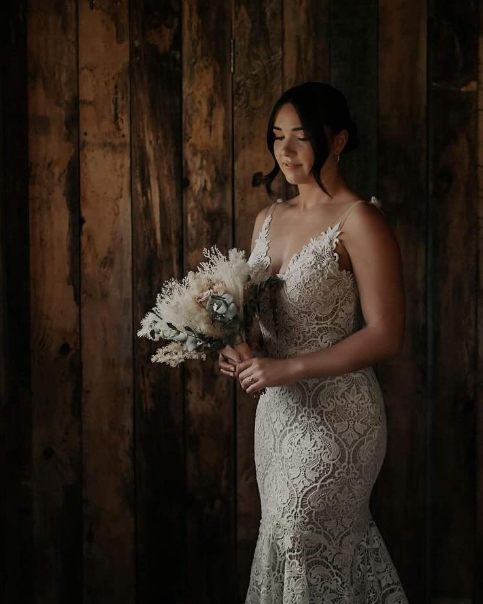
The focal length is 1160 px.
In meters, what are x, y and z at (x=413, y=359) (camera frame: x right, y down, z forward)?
(0.62, 0.21, 4.11)

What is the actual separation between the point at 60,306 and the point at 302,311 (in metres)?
1.31

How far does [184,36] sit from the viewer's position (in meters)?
4.03

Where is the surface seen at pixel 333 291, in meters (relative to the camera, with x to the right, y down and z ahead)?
(0.24, -0.03, 3.04)

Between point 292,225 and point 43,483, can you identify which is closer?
point 292,225

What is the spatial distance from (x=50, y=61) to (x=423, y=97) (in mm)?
1288

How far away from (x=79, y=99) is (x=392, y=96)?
1.08m

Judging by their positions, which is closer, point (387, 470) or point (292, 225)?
point (292, 225)

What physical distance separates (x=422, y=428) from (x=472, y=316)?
0.44 m

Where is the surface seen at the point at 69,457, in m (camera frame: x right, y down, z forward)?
(-0.61, 0.55, 4.13)

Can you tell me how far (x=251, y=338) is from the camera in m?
3.11

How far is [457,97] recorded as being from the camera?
13.3ft

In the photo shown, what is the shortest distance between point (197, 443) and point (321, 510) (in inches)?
47.7

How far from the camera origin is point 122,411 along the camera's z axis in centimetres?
411

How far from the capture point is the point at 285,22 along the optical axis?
402 cm

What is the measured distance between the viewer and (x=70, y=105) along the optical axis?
13.3 feet

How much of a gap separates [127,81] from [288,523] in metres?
1.77

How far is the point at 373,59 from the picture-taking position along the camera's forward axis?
4031mm

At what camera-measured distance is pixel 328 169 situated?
3.14 meters

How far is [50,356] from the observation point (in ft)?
13.5

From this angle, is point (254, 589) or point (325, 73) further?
point (325, 73)
